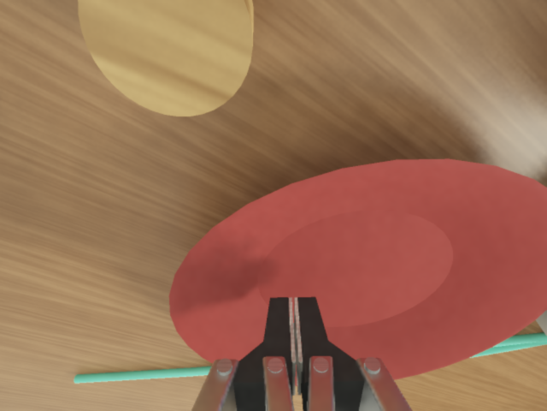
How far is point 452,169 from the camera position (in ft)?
0.25

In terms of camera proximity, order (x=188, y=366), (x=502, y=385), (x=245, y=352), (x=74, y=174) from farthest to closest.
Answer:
1. (x=502, y=385)
2. (x=188, y=366)
3. (x=245, y=352)
4. (x=74, y=174)

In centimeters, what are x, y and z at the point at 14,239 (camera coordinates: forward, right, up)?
(11.7, -9.5, -1.2)

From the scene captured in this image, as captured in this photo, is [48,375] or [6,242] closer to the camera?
[6,242]

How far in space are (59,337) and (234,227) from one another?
0.14 m

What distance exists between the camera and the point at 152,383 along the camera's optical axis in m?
0.21

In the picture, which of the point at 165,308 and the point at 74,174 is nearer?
the point at 74,174

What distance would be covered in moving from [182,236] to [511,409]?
340 mm

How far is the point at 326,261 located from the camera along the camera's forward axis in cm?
12.6

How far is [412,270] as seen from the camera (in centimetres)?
13.2

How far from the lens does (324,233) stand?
0.378 feet

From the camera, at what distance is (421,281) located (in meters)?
0.14

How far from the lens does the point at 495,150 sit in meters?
0.10

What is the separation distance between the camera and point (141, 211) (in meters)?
0.11

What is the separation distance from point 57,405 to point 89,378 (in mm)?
71

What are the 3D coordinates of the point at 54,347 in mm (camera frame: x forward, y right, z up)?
(173, -118, -76)

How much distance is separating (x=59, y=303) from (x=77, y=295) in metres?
0.01
